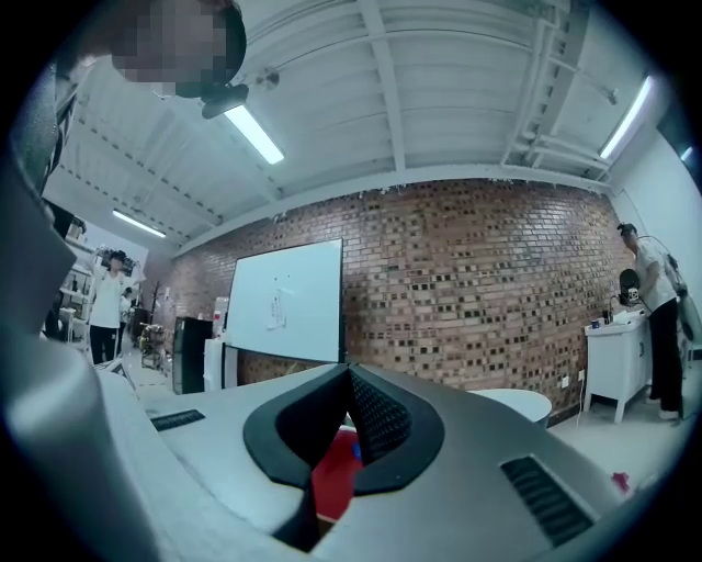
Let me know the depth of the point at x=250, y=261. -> ~1.61 m
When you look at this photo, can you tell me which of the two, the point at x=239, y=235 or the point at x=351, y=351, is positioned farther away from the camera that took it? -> The point at x=239, y=235
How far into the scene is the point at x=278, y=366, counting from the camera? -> ~1.55 m
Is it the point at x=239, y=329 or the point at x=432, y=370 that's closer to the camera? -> The point at x=432, y=370
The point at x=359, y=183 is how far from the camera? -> ~1.90 m
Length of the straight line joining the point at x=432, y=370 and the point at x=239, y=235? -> ~3.09 m
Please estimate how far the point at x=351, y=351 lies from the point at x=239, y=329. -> ~1.09 m
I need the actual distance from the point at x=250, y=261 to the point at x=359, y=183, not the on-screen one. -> ~1.58 m
